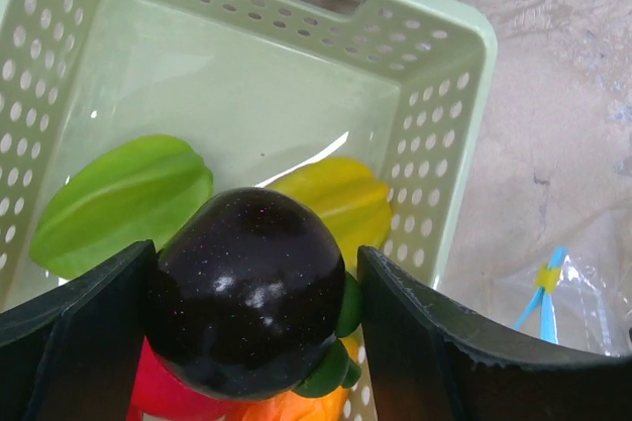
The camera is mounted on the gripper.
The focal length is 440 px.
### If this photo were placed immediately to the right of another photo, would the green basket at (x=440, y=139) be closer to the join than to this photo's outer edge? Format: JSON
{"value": "no"}

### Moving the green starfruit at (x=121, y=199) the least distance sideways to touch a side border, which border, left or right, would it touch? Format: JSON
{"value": "left"}

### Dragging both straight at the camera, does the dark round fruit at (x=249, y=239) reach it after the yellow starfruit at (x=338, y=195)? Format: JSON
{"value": "no"}

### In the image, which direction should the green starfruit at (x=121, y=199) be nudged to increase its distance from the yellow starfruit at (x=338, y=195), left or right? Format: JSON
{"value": "left"}

